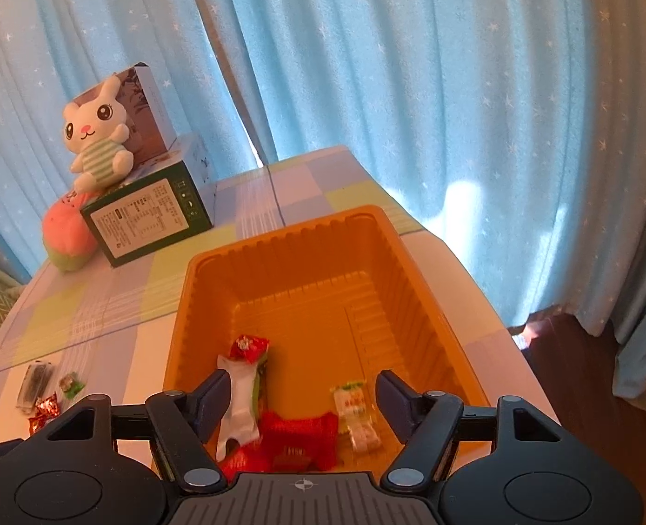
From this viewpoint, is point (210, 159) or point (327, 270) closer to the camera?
point (327, 270)

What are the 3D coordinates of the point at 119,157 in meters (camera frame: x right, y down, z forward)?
(-0.312, -0.171, 0.462)

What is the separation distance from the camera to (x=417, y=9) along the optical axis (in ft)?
1.793

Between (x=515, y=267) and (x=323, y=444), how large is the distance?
0.892 meters

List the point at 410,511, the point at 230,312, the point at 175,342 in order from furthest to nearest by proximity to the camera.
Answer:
the point at 230,312 → the point at 175,342 → the point at 410,511

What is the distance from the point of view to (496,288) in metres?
0.963

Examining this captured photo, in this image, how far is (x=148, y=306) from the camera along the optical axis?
1.401 ft

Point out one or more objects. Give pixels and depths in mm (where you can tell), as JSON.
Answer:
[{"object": "orange tray", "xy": [416, 269], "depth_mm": 276}, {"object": "red packet", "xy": [299, 437], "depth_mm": 201}, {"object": "pale green-topped sweet", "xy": [358, 412], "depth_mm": 241}, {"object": "white packet", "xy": [238, 399]}, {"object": "small red candy", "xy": [248, 346], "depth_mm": 310}]

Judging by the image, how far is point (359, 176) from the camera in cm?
58.4

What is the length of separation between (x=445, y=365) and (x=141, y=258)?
50.8cm

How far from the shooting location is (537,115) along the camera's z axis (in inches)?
24.86

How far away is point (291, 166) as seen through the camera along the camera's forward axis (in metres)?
0.689

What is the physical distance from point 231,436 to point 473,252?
0.874 meters

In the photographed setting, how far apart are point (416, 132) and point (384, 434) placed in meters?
0.677

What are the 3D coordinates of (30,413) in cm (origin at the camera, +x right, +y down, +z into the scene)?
(-38.4, 18.9, 30.5)

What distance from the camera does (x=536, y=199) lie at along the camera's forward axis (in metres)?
0.752

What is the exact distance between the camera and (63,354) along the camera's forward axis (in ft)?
1.266

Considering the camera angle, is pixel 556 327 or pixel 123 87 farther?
pixel 556 327
